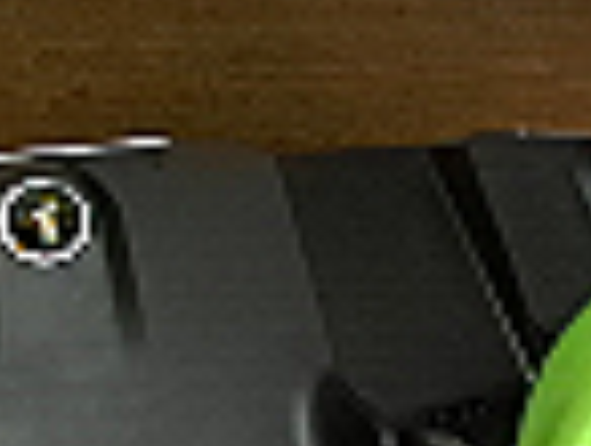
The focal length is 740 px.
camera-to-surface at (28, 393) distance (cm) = 44.8
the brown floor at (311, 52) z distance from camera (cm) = 79.4
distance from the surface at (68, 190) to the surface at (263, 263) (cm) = 13.6
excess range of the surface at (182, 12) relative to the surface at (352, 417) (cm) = 35.2
